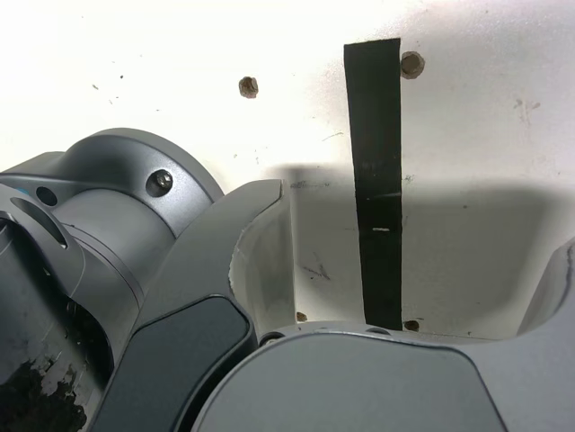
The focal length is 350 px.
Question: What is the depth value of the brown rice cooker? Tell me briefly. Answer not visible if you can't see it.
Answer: not visible

Question: How far is it from the narrow black tape bar at 377,180 over to the point at 92,33? Tell me briefly. Answer not visible if you can't see it.
Answer: Straight line: 141 millimeters.

